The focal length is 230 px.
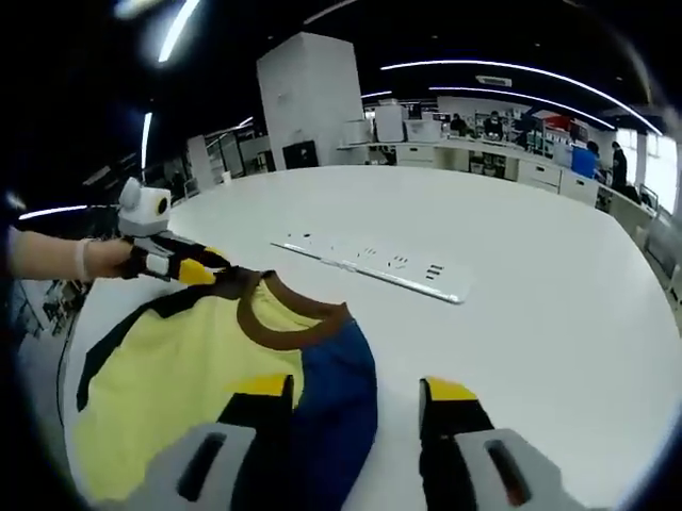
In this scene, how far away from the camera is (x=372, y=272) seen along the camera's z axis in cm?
24.5

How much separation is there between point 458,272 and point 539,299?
0.098 meters

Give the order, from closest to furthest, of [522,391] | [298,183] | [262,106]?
1. [522,391]
2. [298,183]
3. [262,106]

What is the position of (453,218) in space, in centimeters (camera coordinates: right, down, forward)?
(16.6, -8.8, 33.5)

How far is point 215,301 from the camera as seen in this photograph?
0.733 ft

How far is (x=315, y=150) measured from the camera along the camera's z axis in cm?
223.4

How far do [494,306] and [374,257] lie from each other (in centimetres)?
14.9

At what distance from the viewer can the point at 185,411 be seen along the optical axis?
11.5 cm

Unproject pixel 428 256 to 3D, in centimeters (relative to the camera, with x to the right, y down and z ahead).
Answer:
(9.1, -2.0, 25.6)

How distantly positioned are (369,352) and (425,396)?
72 mm

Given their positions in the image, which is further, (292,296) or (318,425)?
(292,296)

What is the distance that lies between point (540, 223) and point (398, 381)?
0.392 m

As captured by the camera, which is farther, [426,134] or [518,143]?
[518,143]

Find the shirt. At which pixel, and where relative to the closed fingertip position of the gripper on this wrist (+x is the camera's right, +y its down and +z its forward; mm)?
[180, 373], offset (-169, 37, 18)

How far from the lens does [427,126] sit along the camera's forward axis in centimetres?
163.1

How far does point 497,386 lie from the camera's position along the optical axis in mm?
117

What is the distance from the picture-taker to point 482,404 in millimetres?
111

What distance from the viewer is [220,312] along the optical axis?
0.209m
